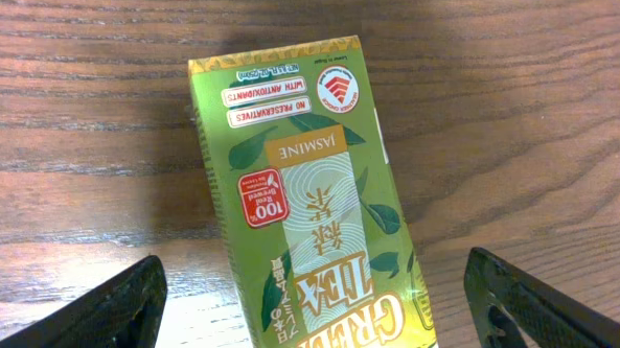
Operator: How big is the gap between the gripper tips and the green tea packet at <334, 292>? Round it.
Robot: 1 centimeter
